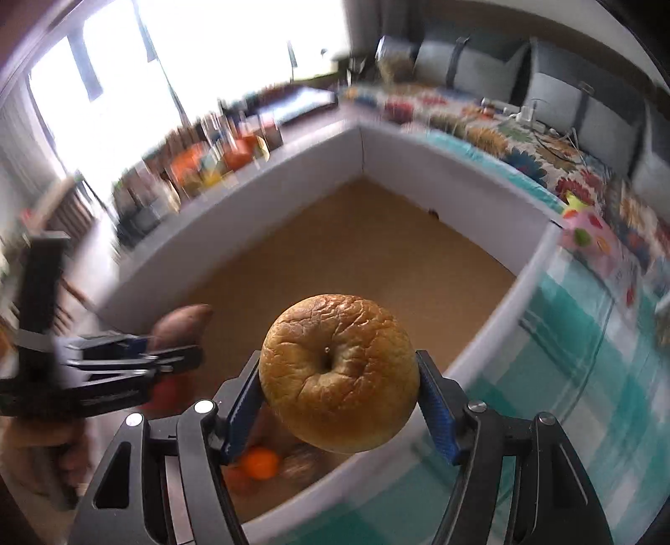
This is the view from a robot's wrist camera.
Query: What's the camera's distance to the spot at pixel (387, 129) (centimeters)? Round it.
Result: approximately 29 cm
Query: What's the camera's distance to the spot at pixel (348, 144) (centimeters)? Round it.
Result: approximately 33 cm
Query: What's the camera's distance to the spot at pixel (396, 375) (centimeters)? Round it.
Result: approximately 9 cm
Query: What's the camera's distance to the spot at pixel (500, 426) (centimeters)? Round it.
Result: approximately 6 cm
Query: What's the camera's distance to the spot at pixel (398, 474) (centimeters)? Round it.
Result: approximately 18 cm
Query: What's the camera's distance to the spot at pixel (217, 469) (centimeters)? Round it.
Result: approximately 5 cm
